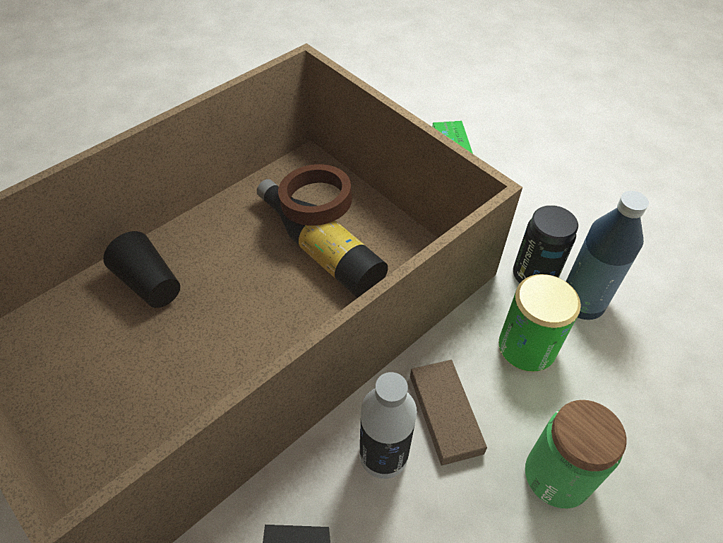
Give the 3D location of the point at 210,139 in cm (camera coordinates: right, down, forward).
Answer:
(-21.3, -18.6, 87.5)

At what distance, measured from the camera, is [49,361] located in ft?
2.527

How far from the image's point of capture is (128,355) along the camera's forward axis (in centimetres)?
77.7

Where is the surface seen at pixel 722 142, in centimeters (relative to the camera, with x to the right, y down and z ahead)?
(61.0, -21.8, 104.8)

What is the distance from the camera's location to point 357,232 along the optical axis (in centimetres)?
90.8

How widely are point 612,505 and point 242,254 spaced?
1.840ft

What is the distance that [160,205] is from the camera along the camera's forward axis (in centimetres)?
88.5

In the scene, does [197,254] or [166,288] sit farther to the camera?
[197,254]

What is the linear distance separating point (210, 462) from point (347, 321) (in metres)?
0.187

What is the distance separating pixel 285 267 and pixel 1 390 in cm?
37.9

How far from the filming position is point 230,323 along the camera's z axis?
0.808 metres

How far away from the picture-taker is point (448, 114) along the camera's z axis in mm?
1082

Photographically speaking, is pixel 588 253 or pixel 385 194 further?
pixel 385 194

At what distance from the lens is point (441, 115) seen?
108.0 centimetres

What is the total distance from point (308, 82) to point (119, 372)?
1.629 feet

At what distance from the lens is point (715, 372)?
0.778 metres

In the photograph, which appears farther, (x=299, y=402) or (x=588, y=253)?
(x=588, y=253)
